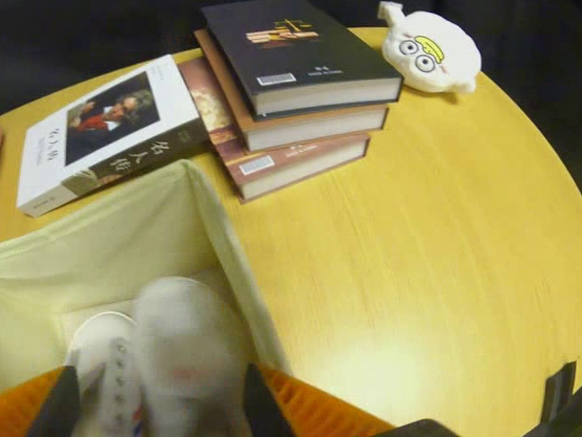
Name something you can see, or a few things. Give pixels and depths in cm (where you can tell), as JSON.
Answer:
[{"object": "open cream storage box", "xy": [32, 279], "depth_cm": 20.8}, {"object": "yellow wooden counter", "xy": [429, 269], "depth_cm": 35.2}, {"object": "white-covered book", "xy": [105, 133], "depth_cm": 36.1}, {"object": "white plush toy", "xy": [429, 50]}]

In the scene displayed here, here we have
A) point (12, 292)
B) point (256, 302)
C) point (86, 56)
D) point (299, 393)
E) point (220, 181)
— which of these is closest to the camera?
point (299, 393)

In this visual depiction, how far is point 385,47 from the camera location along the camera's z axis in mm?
464

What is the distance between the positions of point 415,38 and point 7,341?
655mm

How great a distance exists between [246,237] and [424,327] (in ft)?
0.72

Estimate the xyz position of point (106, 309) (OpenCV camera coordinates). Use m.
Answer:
(-0.179, 0.105, 0.294)

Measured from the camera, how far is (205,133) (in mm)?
368

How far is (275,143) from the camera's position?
0.35 metres

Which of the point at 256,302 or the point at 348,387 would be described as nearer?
the point at 256,302

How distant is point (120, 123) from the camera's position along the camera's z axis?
14.29 inches

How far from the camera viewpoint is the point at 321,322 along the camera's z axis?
1.064 feet

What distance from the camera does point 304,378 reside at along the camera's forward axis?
0.30m

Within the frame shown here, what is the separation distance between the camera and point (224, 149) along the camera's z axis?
14.40 inches

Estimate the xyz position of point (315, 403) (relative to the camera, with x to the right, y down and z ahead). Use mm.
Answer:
(15, 77, 113)

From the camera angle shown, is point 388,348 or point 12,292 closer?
point 12,292

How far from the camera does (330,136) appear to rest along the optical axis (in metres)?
0.37

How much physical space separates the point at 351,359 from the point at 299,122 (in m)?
0.27

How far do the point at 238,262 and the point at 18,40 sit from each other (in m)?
0.69
